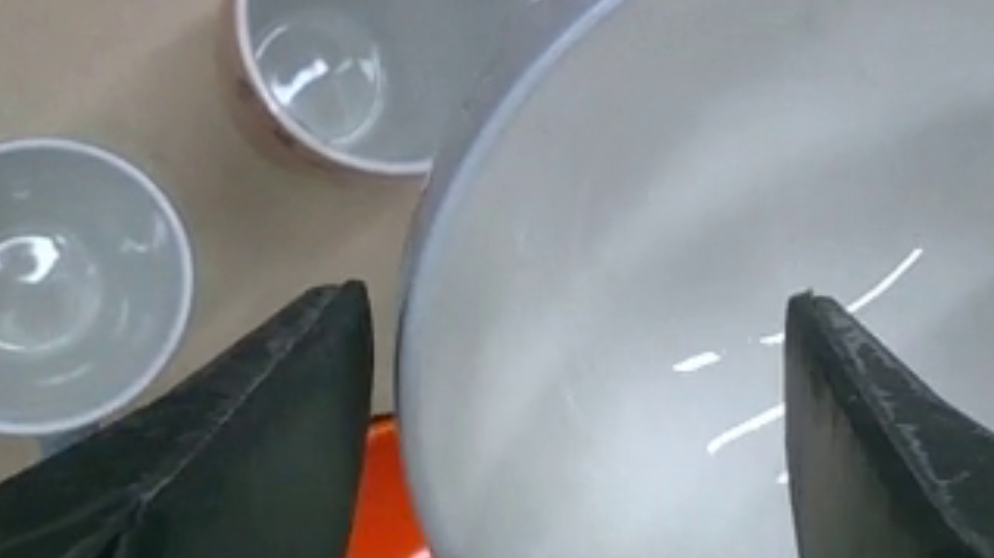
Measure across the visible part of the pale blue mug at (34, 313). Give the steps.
Actual size: about 6.8 cm
Edge pixels: (34, 141), (34, 437)
Size in pixels = 437 - 141 = 296 px
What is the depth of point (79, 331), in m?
0.345
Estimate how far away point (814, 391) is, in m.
0.115
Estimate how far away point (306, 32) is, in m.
0.432
